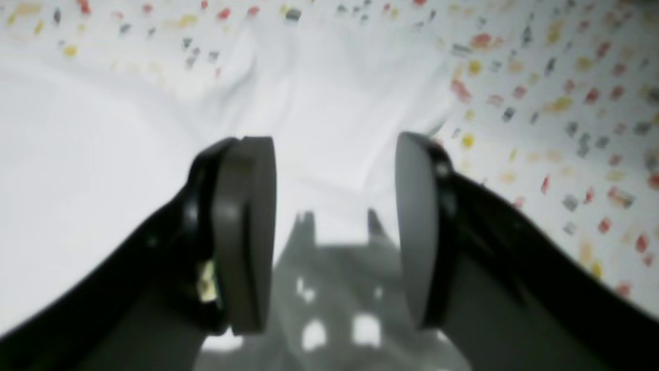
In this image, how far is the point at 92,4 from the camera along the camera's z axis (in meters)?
0.389

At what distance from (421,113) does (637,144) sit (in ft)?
0.562

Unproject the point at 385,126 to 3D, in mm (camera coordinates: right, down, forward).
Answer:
(43, -45, 351)

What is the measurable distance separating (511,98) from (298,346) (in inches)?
9.90

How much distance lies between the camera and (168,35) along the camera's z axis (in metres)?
0.381

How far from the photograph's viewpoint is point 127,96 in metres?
0.352

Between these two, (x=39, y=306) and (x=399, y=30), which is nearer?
(x=39, y=306)

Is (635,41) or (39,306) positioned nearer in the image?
(39,306)

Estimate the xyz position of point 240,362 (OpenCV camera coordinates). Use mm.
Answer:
(-53, 105, 276)

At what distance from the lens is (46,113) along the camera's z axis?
0.342 metres

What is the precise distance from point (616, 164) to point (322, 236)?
233mm

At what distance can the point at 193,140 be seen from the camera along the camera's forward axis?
33.5 cm

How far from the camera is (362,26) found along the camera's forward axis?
0.393 meters

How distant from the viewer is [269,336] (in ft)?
0.931

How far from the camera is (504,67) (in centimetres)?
38.3

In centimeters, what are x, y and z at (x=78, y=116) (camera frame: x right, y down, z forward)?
(-18.7, -5.1, 34.2)

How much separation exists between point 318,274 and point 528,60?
25.4cm

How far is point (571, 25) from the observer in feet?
1.338

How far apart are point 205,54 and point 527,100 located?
0.864 feet

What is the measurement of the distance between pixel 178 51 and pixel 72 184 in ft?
0.439
